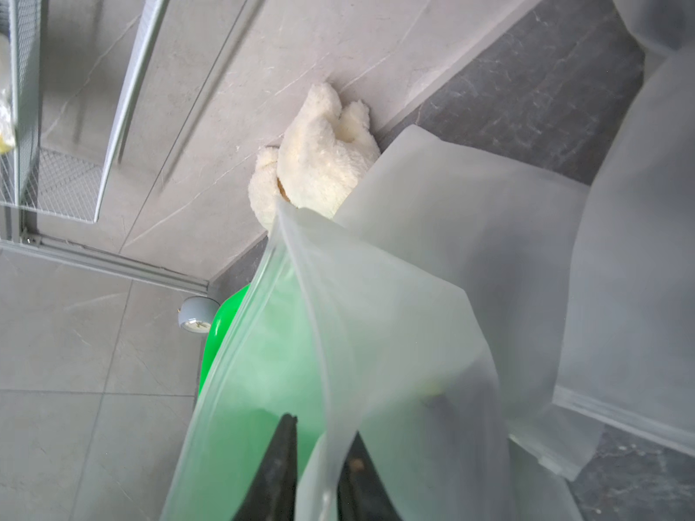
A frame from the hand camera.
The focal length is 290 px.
Point (547,323) sits 21 cm from the camera.
Out of point (154,322) and point (216,179), the one further from the camera is point (154,322).
The distance from the camera to point (273,411) is 13 cm.
